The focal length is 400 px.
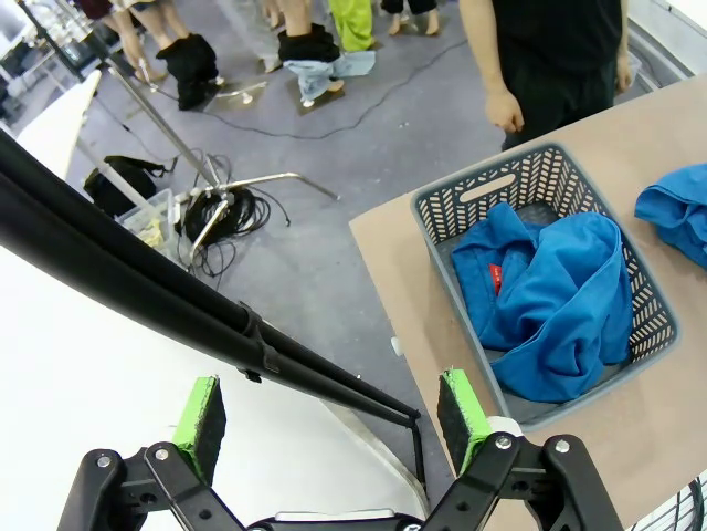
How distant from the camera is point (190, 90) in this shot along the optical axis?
2317 millimetres

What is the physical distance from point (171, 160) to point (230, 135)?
423mm

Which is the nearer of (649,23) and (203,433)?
(203,433)

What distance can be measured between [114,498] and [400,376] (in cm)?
136.9

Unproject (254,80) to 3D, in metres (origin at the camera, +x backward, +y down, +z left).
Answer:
(-2.362, -1.251, 0.596)

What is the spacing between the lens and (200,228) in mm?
1887

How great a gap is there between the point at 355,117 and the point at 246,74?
1005 millimetres

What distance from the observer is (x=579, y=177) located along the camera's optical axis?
0.434 metres

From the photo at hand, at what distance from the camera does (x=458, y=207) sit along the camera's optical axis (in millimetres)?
519

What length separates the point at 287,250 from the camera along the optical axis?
1738 millimetres

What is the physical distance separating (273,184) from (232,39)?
1708 mm

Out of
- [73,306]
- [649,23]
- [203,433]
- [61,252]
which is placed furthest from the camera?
[649,23]

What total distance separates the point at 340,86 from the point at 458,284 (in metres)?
1.816

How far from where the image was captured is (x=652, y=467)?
36.2cm

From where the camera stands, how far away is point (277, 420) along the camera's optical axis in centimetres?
92.2

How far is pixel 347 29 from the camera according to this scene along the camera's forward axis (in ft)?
6.668

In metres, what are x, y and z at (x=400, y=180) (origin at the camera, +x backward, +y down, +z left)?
(-1.719, -0.402, -0.238)

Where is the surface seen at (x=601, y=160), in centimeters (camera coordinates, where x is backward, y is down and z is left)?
(-55.6, -18.6, -42.5)

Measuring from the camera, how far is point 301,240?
1.735 metres

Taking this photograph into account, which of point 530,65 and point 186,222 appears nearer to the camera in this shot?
point 530,65

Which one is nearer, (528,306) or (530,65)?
(528,306)

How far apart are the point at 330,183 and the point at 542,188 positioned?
4.507 ft

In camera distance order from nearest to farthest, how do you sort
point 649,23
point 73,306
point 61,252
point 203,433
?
1. point 203,433
2. point 61,252
3. point 73,306
4. point 649,23
